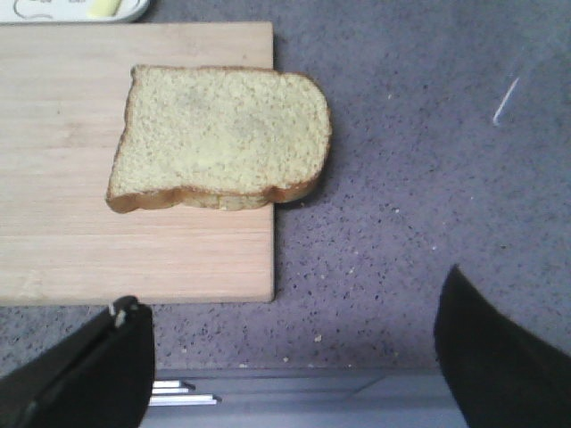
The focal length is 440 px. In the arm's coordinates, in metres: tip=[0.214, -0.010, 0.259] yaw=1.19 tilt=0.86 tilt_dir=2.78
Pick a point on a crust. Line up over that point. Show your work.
Crust: pixel (163, 198)
Spot straight below the gripper: (301, 390)
Offset right in the picture ≈ -0.083 m
Offset up in the picture ≈ 0.111 m
Picture right, in the arm's axes = (cos(yaw), sin(yaw)) = (cos(1.19), sin(1.19)) = (0.372, 0.928)
Picture up, in the arm's axes = (-sin(yaw), cos(yaw)) = (-0.928, 0.372)
Move = offset right × picture right + offset up × picture up = -0.083 × (0.372, 0.928) + 0.111 × (-0.928, 0.372) = (-0.134, -0.036) m
Target = tip + move = (0.214, -0.010) + (-0.134, -0.036) = (0.080, -0.046) m
Distance to move = √((-0.134)² + (-0.036)²) = 0.139 m
Lined up before the move (within 0.02 m)? 0.139 ≥ 0.02, so no
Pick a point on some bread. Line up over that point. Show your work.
Bread: pixel (217, 137)
Spot straight below the gripper: (301, 390)
Offset right in the picture ≈ -0.051 m
Offset up in the picture ≈ 0.153 m
Picture right, in the arm's axes = (cos(yaw), sin(yaw)) = (cos(1.19), sin(1.19)) = (0.372, 0.928)
Picture up, in the arm's axes = (-sin(yaw), cos(yaw)) = (-0.928, 0.372)
Move = offset right × picture right + offset up × picture up = -0.051 × (0.372, 0.928) + 0.153 × (-0.928, 0.372) = (-0.161, 0.010) m
Target = tip + move = (0.214, -0.010) + (-0.161, 0.010) = (0.053, 0.000) m
Distance to move = √((-0.161)² + 0.010²) = 0.161 m
Lined up before the move (within 0.02 m)? 0.161 ≥ 0.02, so no
